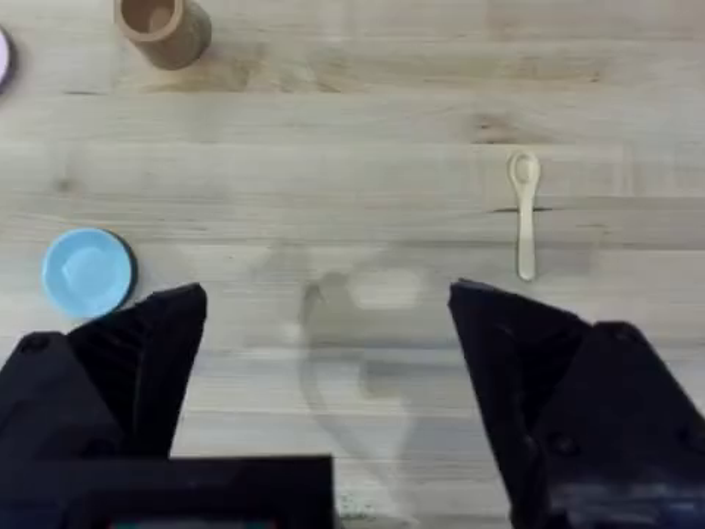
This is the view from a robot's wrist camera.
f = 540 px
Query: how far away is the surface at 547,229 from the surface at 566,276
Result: about 1.7 inches
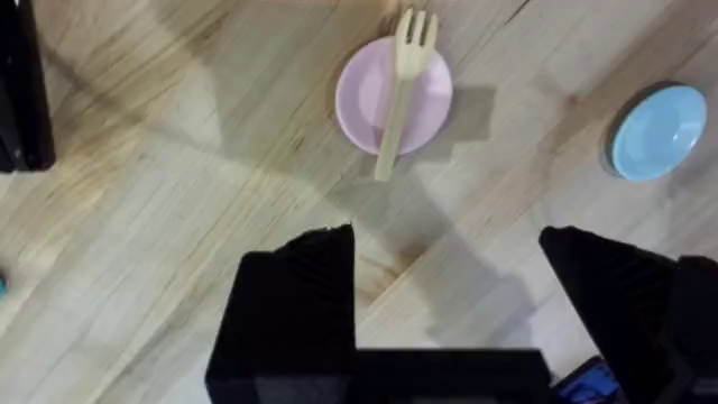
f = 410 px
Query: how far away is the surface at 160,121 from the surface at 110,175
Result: about 2.1 inches
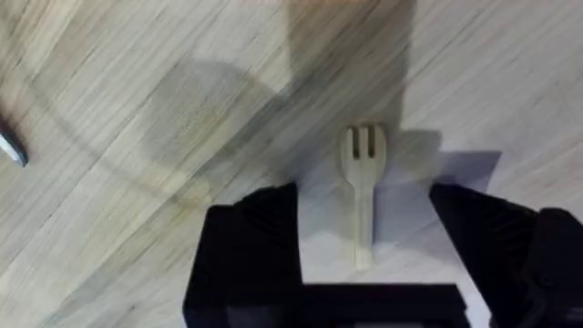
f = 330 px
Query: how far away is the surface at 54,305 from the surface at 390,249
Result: about 10.3 inches
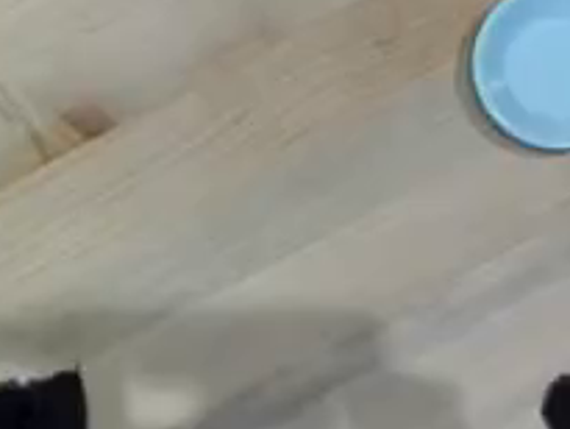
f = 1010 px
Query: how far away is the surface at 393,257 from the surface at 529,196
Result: about 2.7 inches
